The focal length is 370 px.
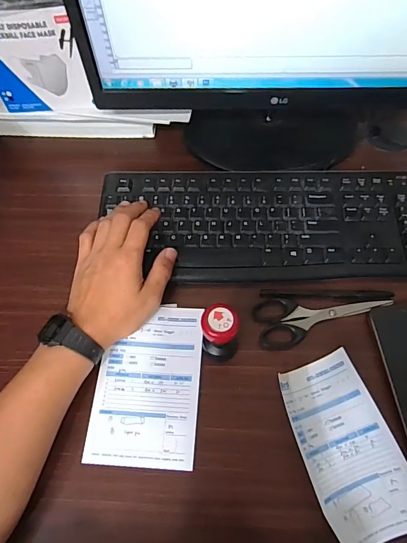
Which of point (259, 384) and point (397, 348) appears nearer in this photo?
point (259, 384)

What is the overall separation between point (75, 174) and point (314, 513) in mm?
507

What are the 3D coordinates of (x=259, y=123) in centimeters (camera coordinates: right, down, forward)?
(8.1, -21.2, 55.4)

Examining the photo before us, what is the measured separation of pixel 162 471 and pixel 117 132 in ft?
1.439

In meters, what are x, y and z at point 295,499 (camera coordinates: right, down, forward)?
(0.080, 0.198, 0.310)

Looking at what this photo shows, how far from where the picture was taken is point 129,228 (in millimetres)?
398

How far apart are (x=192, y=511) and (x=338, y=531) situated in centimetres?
12.4

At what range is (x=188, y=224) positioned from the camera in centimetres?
45.2

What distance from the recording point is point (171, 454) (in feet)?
1.135

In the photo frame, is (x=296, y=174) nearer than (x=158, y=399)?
No

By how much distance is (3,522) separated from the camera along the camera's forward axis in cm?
29.8

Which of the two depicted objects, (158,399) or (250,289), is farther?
(250,289)

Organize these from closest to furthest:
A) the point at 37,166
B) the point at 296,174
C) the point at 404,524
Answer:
the point at 404,524 → the point at 296,174 → the point at 37,166

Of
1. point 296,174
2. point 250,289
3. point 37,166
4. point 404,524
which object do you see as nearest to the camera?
point 404,524

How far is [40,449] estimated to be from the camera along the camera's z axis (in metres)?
0.329

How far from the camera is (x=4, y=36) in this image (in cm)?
42.6

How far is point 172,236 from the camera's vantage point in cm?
44.4

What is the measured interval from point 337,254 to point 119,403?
28.8cm

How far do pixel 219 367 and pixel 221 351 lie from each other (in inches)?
0.64

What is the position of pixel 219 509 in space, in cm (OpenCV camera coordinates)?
(1.4, 21.2, 31.9)

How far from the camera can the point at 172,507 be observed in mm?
323

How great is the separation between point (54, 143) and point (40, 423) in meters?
0.406

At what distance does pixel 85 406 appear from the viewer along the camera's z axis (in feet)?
1.212
